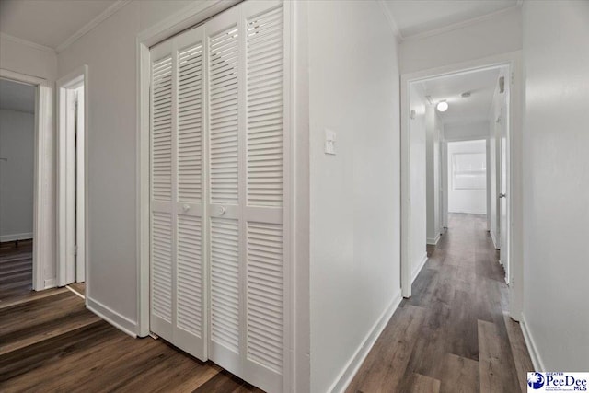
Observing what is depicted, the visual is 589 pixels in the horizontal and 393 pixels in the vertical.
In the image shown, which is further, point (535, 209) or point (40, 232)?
point (40, 232)

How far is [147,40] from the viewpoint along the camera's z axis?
1.98 m

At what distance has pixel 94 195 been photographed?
248 centimetres

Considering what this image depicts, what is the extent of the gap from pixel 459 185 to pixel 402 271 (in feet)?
29.0

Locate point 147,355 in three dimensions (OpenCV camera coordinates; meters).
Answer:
(-0.95, 1.03, 1.84)

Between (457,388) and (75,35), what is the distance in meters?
4.03

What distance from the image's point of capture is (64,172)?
10.0 ft

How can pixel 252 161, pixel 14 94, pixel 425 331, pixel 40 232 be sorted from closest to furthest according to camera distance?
pixel 252 161
pixel 425 331
pixel 40 232
pixel 14 94

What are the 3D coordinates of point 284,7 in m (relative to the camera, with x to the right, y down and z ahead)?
(-0.04, -0.84, 1.27)

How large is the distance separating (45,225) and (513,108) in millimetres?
4582

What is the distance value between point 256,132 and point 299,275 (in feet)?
2.40

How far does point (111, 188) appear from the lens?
2.29 meters

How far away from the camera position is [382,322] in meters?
2.21

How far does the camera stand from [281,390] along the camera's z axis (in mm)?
1404

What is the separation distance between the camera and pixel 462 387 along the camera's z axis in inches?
61.3

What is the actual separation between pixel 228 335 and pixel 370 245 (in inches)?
42.4

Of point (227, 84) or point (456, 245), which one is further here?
point (456, 245)

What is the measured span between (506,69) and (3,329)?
4903mm

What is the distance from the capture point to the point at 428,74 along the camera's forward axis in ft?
8.65

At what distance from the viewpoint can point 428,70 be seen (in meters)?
2.63

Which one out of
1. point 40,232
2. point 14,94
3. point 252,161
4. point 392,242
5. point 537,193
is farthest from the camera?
point 14,94

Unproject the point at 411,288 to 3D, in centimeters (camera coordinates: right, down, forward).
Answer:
(126, 99, 305)

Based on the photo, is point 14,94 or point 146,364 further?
point 14,94
